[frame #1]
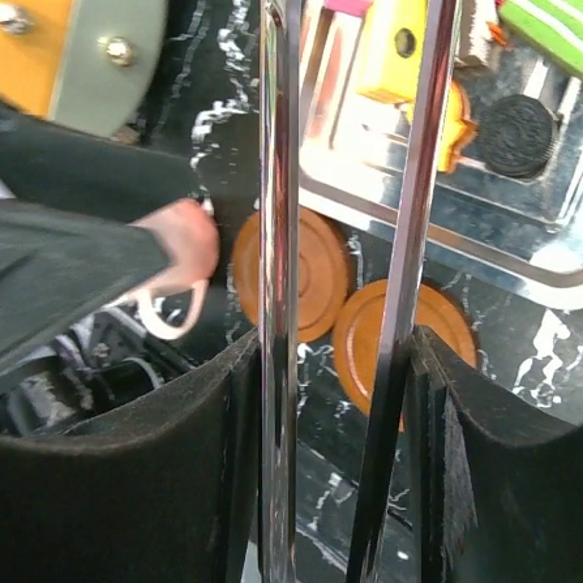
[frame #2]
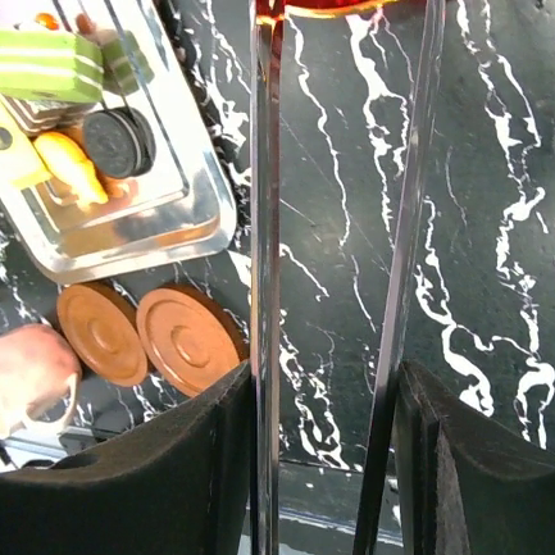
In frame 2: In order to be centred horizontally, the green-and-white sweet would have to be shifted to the right.
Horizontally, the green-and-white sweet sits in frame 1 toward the right.
